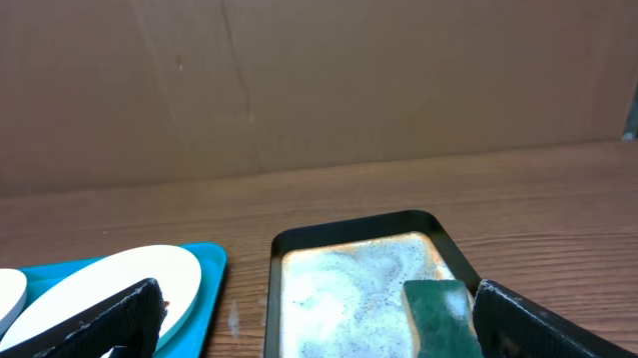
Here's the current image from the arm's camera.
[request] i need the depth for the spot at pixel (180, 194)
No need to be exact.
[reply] 61 cm
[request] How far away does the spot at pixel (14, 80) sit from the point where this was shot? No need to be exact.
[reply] 59 cm
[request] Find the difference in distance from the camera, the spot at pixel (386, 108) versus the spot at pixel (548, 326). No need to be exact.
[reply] 50 cm
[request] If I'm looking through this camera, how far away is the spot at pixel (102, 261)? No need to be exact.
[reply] 40 cm
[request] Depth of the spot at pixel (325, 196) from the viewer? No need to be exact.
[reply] 53 cm
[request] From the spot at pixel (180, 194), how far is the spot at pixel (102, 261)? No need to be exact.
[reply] 22 cm
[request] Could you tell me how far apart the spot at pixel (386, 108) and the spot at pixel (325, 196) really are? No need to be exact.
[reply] 19 cm
